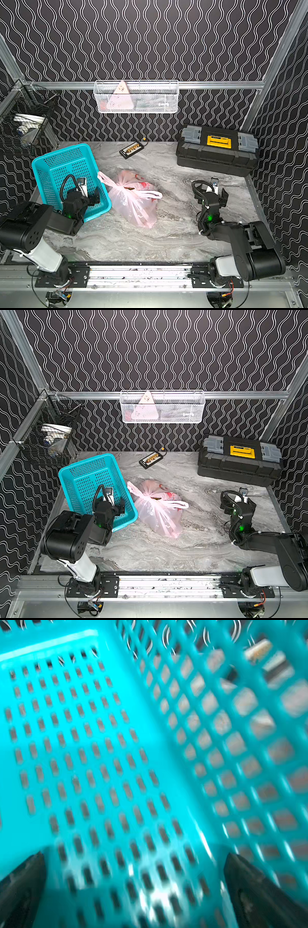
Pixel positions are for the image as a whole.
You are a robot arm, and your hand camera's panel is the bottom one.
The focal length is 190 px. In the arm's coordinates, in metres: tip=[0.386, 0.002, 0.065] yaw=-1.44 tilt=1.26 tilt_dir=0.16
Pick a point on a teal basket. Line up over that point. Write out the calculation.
Teal basket: pixel (73, 744)
Where the gripper would land: (139, 881)
Error right in the picture ~ -0.042 m
Error up in the picture ~ 0.070 m
Picture right, in the arm's axes = (cos(yaw), sin(yaw)) = (cos(-1.44), sin(-1.44)) = (0.130, -0.991)
Picture up, in the arm's axes = (-sin(yaw), cos(yaw)) = (0.991, 0.130)
Move = error right * picture right + error up * picture up = -0.042 * (0.130, -0.991) + 0.070 * (0.991, 0.130) = (0.064, 0.051) m
Goal = tip + move = (0.386, 0.002) + (0.064, 0.051) = (0.450, 0.053) m
Distance to move = sqrt(0.064**2 + 0.051**2) = 0.082 m
Lined up already (within 0.02 m)? 0.082 >= 0.02, so no
